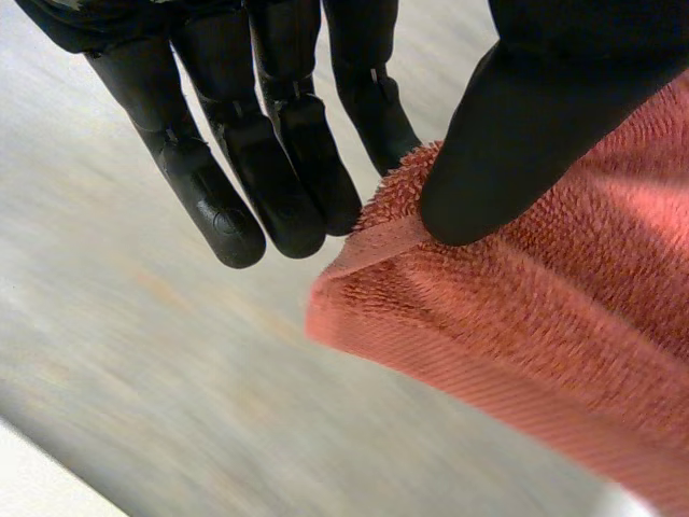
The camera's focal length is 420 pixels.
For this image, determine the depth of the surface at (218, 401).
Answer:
19.5 in
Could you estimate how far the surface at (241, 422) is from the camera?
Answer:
19.4 in
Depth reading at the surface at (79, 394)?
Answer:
19.4 in
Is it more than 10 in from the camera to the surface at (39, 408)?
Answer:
yes
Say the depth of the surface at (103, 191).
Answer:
20.2 in
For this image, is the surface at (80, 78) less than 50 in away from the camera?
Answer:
yes
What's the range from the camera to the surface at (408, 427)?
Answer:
19.4 in
